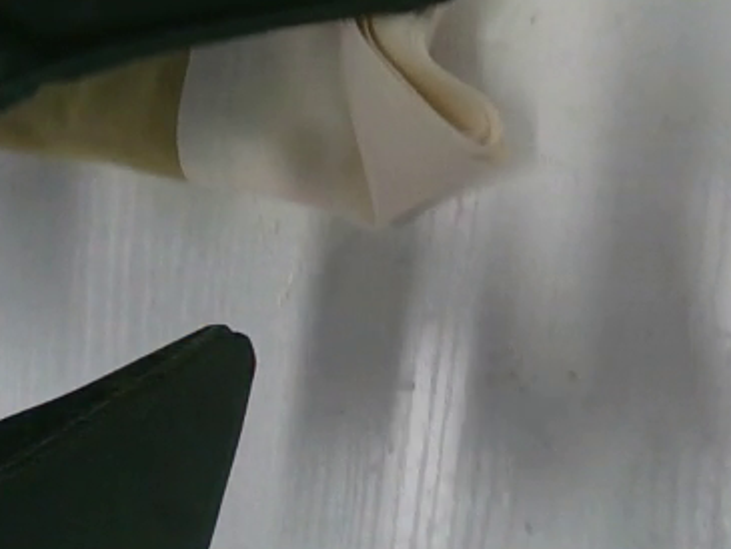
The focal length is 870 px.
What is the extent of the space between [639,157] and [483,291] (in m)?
0.045

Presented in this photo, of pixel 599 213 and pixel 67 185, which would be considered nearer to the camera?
pixel 599 213

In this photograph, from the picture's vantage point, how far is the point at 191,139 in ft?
0.634

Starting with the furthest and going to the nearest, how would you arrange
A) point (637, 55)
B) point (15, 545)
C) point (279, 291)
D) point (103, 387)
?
point (279, 291) > point (637, 55) > point (103, 387) > point (15, 545)

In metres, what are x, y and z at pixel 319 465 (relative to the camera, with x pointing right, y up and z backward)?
(-0.010, -0.044, -0.205)

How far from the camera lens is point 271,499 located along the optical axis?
0.685 feet

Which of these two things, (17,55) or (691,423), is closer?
(17,55)

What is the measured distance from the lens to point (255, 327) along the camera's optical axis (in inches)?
8.09

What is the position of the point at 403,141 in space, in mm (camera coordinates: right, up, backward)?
(8, 27, -179)

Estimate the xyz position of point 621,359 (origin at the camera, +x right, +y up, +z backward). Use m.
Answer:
(0.057, -0.019, -0.187)

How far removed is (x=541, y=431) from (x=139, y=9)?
120 mm

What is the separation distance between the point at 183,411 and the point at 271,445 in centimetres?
8.1

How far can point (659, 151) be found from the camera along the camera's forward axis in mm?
180

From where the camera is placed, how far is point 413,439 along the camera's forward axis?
20.0 cm

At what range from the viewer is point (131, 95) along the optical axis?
7.53 inches

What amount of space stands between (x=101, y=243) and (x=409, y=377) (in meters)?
0.077

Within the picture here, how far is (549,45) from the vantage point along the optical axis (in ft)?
0.603

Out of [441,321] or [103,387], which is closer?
[103,387]

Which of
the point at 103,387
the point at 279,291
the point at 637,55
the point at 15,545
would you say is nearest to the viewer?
the point at 15,545

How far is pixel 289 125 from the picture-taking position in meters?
0.191

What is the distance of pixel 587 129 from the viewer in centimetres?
18.4

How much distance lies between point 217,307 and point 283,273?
17 mm

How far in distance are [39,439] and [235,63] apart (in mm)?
107
